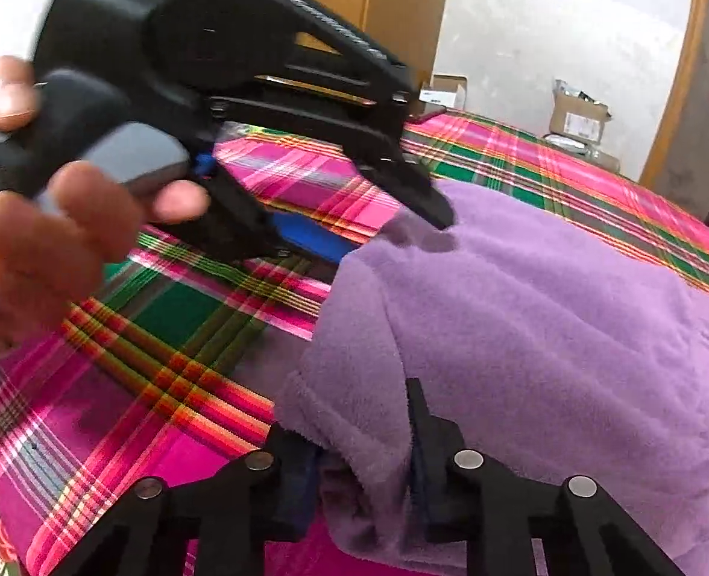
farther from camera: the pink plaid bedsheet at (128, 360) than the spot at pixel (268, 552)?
Yes.
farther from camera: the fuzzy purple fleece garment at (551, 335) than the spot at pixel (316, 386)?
Yes.
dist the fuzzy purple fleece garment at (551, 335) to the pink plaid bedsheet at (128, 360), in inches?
A string stretched from the fuzzy purple fleece garment at (551, 335) to the pink plaid bedsheet at (128, 360) would measure 7.1in.
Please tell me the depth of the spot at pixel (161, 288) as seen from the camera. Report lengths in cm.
The spot at pixel (161, 288) is at a depth of 17.7cm.
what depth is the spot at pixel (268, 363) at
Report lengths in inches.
The spot at pixel (268, 363) is at a depth of 5.9in.
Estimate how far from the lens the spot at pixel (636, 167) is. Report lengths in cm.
Looking through the camera, the spot at pixel (636, 167) is about 104.8cm away.
